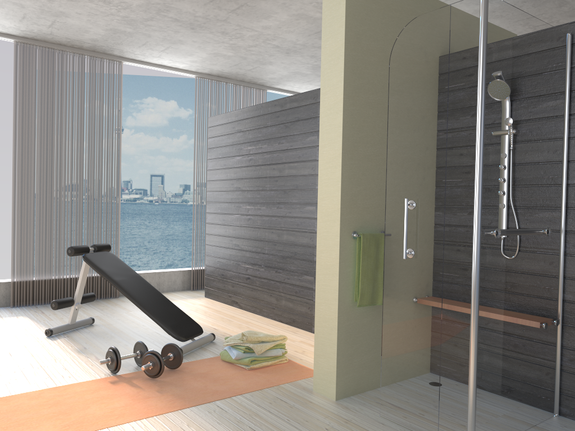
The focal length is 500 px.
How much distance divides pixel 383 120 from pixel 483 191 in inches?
39.4

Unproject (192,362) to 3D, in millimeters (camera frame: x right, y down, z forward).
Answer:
(-665, 1030, 3479)

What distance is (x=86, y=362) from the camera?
3433 millimetres

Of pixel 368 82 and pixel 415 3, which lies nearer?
pixel 368 82

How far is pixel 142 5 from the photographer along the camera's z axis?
4171mm

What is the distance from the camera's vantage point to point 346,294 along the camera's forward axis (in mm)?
2883

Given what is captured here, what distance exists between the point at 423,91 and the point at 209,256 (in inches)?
156

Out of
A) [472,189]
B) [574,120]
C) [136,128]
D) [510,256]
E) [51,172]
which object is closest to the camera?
[472,189]

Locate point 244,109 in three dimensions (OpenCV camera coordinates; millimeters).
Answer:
(-455, -1127, 5276)

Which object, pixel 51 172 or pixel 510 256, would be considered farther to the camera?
pixel 51 172

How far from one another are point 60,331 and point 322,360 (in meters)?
2.42

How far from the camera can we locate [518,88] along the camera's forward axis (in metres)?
2.35

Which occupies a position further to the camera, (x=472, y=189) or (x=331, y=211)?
(x=331, y=211)

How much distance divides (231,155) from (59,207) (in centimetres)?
193

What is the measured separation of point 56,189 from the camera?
534 cm

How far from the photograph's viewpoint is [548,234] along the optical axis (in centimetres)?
258

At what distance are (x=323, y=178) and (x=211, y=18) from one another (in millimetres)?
2309

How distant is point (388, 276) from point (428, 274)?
0.82 feet

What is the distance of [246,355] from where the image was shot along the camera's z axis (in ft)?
11.1

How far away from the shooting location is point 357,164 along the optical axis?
2.91 meters

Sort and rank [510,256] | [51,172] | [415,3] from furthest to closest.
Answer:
[51,172]
[415,3]
[510,256]

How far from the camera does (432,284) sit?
93.4 inches

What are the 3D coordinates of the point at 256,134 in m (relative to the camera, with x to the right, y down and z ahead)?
(-0.32, -0.83, 5.09)
